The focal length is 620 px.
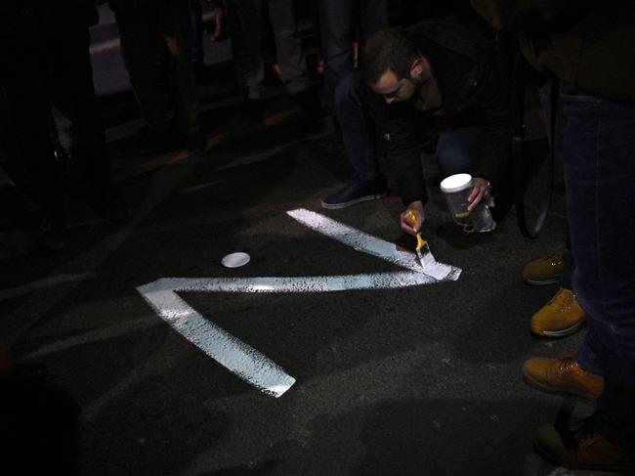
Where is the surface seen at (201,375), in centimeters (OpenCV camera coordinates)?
(-50, 59, 267)

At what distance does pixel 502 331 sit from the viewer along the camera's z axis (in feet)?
8.49

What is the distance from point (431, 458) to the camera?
2.06 metres

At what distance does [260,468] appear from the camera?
2.15 m

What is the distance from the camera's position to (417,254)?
3.23 metres

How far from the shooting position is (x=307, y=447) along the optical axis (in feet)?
7.22

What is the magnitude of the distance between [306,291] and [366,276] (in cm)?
32

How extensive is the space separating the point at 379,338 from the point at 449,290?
1.51 ft

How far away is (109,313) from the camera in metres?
3.28

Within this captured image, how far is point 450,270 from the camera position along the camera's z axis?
307 cm

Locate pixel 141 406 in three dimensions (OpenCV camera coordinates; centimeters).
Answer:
(-73, 70, 257)

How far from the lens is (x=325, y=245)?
11.6 ft

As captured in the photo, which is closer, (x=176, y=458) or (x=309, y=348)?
(x=176, y=458)

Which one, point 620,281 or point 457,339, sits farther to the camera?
point 457,339

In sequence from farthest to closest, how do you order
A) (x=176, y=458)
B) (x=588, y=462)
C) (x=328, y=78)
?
(x=328, y=78) → (x=176, y=458) → (x=588, y=462)

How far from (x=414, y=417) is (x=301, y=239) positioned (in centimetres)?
159

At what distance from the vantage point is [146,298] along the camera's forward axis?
3.34 metres

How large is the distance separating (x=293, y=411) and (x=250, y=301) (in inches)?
34.2

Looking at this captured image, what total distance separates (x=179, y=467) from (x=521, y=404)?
1.25 metres

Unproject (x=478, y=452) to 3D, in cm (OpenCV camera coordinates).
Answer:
(53, 71, 205)

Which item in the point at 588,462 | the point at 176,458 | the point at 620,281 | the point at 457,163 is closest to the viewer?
the point at 620,281

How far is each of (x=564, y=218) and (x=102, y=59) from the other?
25.2ft
